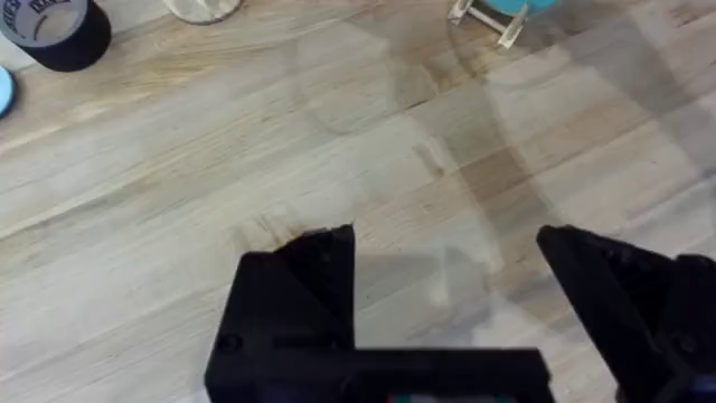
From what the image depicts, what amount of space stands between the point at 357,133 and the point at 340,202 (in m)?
0.083

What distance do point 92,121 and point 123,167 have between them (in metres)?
0.067

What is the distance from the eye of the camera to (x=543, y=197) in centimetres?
46.1

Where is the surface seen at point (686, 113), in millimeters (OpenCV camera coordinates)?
(400, -111, 491)

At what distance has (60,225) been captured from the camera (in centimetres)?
43.2

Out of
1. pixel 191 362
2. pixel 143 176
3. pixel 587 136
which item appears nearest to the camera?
pixel 191 362

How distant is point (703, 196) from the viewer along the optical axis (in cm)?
47.0

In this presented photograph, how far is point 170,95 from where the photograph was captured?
46.8cm

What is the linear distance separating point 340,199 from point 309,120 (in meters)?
0.100

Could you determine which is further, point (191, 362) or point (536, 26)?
point (536, 26)

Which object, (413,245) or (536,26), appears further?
(536,26)

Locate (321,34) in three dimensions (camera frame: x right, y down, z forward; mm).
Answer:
(-40, -207, 493)

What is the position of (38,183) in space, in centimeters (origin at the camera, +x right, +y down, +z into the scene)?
(-34.2, -2.4, 44.0)

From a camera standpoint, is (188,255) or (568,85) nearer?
(188,255)

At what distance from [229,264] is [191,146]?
0.463 feet

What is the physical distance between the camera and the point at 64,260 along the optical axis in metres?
0.425

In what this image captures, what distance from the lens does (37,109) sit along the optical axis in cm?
45.8

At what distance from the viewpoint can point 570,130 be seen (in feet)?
1.575

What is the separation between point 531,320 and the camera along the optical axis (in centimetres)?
43.2

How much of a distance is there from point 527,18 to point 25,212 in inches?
24.38

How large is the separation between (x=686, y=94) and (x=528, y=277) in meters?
0.308

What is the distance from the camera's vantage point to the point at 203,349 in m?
0.412

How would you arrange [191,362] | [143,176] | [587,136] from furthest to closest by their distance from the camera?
[587,136] > [143,176] > [191,362]
